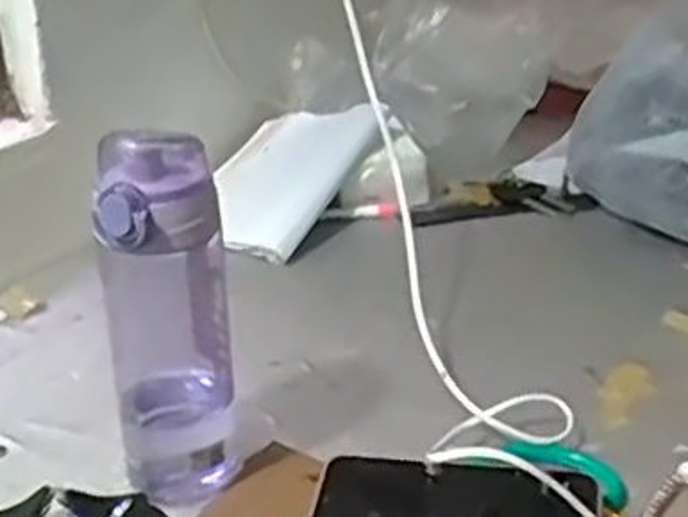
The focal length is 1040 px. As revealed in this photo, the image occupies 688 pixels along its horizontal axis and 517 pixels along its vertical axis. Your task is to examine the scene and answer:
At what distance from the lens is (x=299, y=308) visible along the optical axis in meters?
0.818

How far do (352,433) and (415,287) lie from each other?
138 mm

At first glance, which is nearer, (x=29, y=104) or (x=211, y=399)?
(x=211, y=399)

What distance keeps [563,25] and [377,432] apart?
0.550 m

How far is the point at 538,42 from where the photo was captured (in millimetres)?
1050

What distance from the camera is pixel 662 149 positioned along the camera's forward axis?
854 mm

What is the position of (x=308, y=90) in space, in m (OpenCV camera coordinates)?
(-0.038, -0.178, 1.099)

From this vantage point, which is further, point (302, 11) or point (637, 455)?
point (302, 11)

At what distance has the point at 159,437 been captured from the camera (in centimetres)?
60.9

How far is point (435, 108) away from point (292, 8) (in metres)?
0.178

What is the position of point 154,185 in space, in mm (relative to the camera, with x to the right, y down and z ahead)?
(-98, -38, 539)

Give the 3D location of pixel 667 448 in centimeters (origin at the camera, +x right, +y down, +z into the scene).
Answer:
(20.9, 12.3, 67.5)

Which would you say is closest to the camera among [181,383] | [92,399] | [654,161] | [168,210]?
[168,210]

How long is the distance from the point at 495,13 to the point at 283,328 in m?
0.440

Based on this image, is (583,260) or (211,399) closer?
(211,399)

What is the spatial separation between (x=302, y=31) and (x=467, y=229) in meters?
0.295

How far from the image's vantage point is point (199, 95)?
40.06 inches

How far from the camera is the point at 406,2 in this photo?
1.083 meters

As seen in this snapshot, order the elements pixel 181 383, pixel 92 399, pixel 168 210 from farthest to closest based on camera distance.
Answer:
pixel 92 399 > pixel 181 383 > pixel 168 210

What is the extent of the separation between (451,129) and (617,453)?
0.471m

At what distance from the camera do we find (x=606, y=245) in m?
0.924

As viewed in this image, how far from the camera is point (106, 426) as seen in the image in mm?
680

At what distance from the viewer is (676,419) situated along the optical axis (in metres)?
0.694
